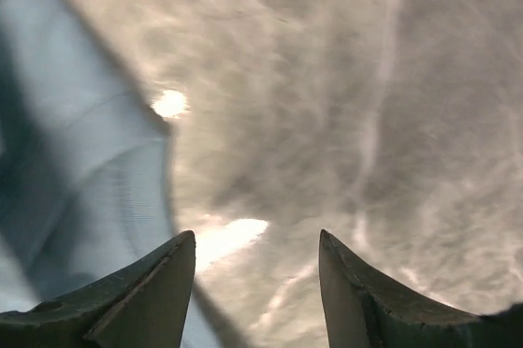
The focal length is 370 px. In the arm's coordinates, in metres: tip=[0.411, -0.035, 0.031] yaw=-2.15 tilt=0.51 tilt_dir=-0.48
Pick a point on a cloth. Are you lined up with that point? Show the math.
Cloth: pixel (65, 146)
Going straight down, the gripper lands at: (259, 221)
Offset right in the image ≈ -0.082 m
Offset up in the image ≈ 0.035 m
Image right, in the arm's axes = (cos(yaw), sin(yaw)) = (cos(-2.15), sin(-2.15)) = (-0.547, -0.837)
Image up, in the arm's axes = (-sin(yaw), cos(yaw)) = (0.837, -0.547)
Move = offset right × image right + offset up × image up = -0.082 × (-0.547, -0.837) + 0.035 × (0.837, -0.547) = (0.074, 0.049) m
New position = tip + move = (0.411, -0.035) + (0.074, 0.049) = (0.485, 0.014) m
Distance to move = √(0.074² + 0.049²) = 0.089 m
Lined up (within 0.02 m)? 0.089 ≥ 0.02, so no
